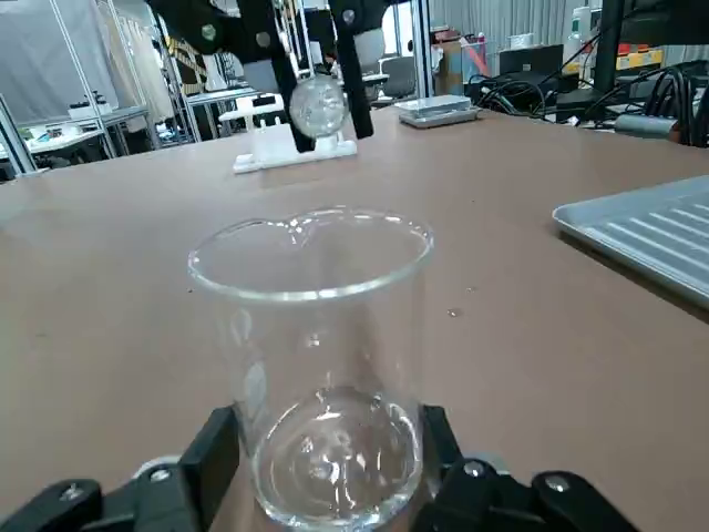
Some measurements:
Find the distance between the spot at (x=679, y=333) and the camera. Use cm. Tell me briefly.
Estimated at 22.1 centimeters.
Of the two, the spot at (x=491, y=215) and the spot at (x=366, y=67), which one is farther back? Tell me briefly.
The spot at (x=491, y=215).
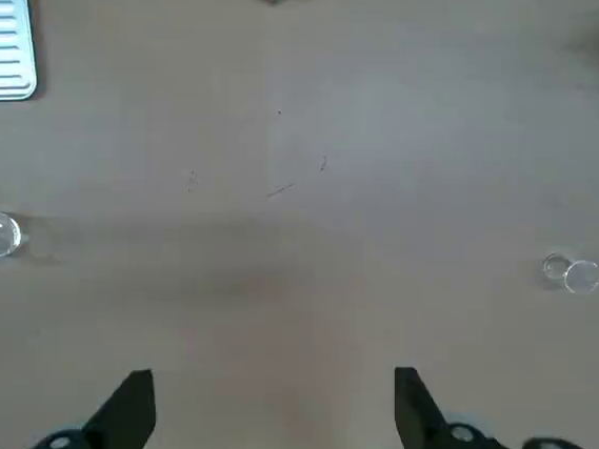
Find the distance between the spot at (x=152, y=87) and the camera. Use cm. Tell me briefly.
Estimated at 59.2 centimeters.
